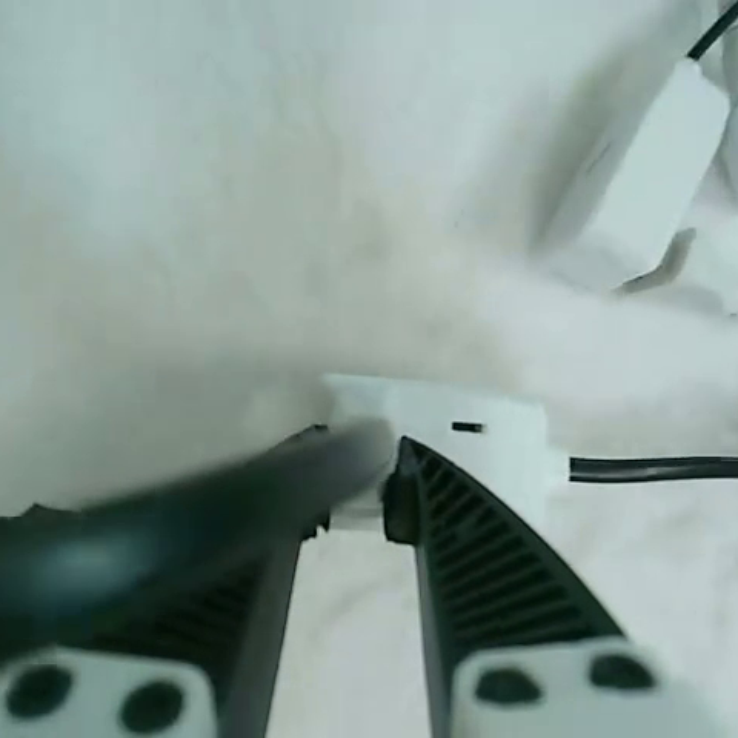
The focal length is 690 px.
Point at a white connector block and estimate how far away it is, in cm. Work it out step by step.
Pixel: (617, 219)
Edges: (591, 151), (689, 202)
Apparent size = sqrt((689 - 591)**2 + (202 - 151)**2) = 110 px
Actual size ~ 2.6 cm
Depth = focal length * actual size / apparent size = 690 * 2.6 / 110 = 16.3 cm
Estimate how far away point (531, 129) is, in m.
0.18
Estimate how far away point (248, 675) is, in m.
0.08
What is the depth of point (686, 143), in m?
0.15
